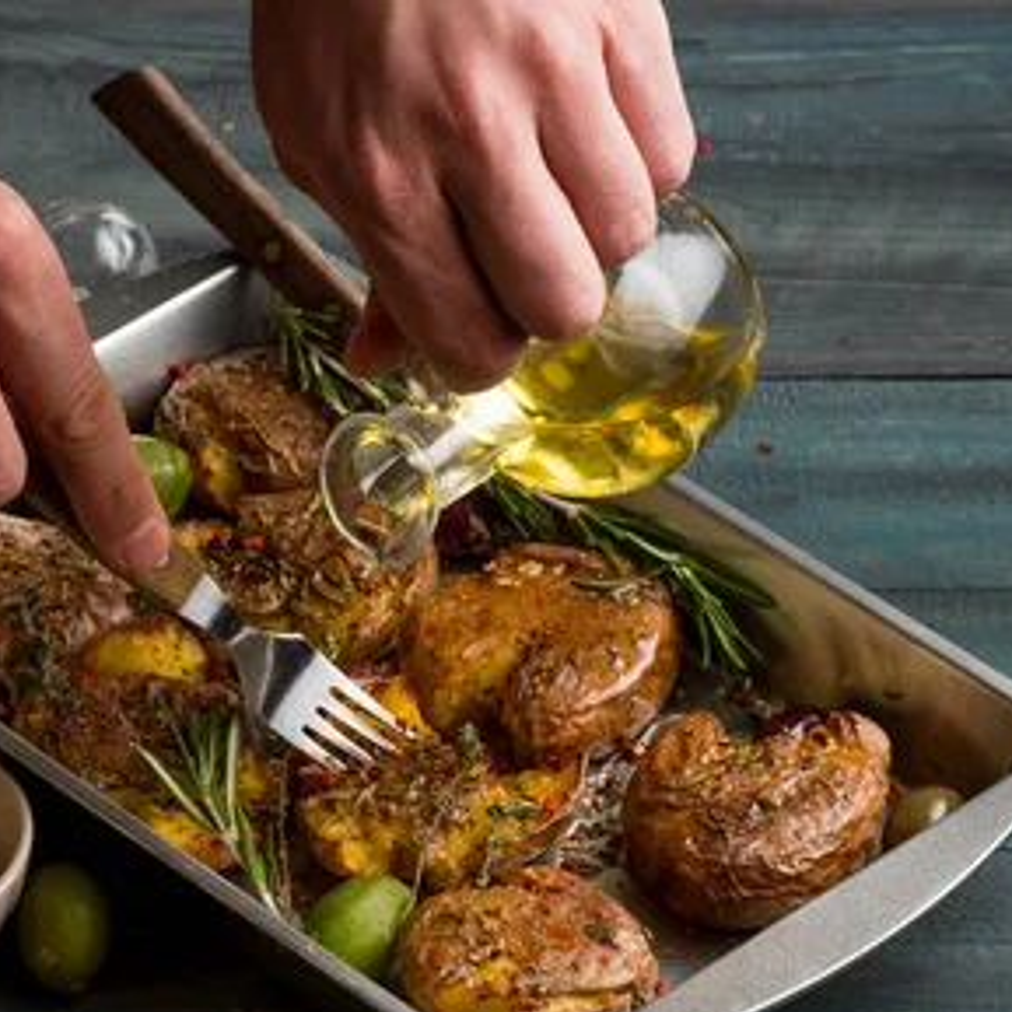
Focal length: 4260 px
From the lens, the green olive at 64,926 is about 102 centimeters away.
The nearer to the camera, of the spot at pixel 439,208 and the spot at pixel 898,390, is the spot at pixel 439,208.
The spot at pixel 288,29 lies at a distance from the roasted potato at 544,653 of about 18 centimeters.
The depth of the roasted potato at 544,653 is 106 centimeters.
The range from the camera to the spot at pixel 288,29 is 94 centimeters.
